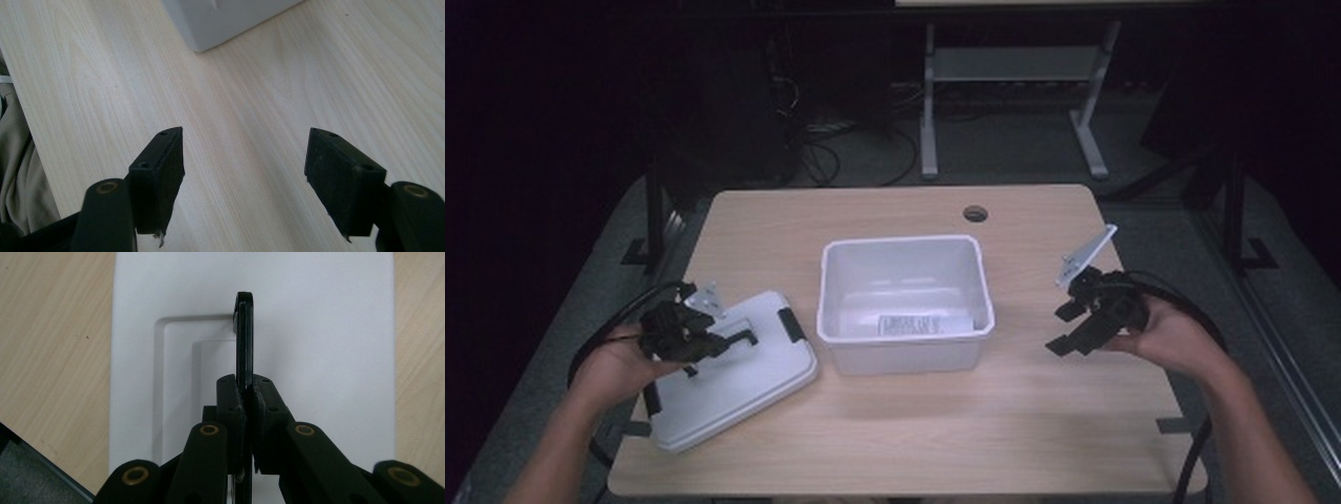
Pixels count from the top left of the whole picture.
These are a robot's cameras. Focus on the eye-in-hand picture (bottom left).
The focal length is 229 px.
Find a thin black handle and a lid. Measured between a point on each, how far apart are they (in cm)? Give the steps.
Thin black handle: pixel (243, 339), depth ≈ 10.2 cm
Lid: pixel (324, 346), depth ≈ 17.1 cm
Offset across the image ≈ 6.8 cm
Depth offset = 17.1 − 10.2 = 6.9 cm
Distance = √(offset across the image² + depth offset²) = √(6.8² + 6.9²) = 9.7 cm
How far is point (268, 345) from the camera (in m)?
0.177
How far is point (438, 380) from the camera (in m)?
0.159
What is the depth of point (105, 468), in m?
0.191
